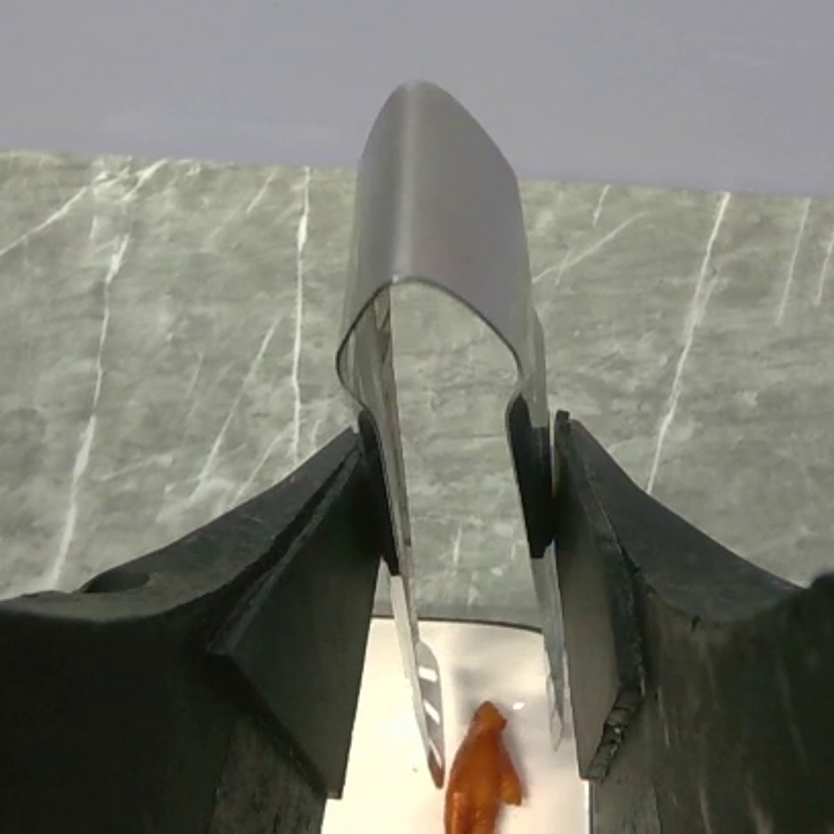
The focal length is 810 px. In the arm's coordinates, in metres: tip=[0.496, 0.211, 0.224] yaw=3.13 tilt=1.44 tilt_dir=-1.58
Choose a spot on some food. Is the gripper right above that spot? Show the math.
Food: at (483, 773)
Where the gripper would land: (491, 648)
Offset right in the image: about -0.002 m
Offset up in the image: about -0.044 m
Image right, in the arm's axes = (cos(yaw), sin(yaw)) = (cos(3.13), sin(3.13)) = (-1.000, 0.012)
Image up, in the arm's axes = (-sin(yaw), cos(yaw)) = (-0.012, -1.000)
Move = offset right * image right + offset up * image up = -0.002 * (-1.000, 0.012) + (-0.044) * (-0.012, -1.000) = (0.003, 0.044) m
New position = tip + move = (0.496, 0.211) + (0.003, 0.044) = (0.499, 0.255) m
Distance to move = sqrt(0.003^2 + 0.044^2) = 0.044 m
Lined up (within 0.02 m)? 0.044 >= 0.02, so no
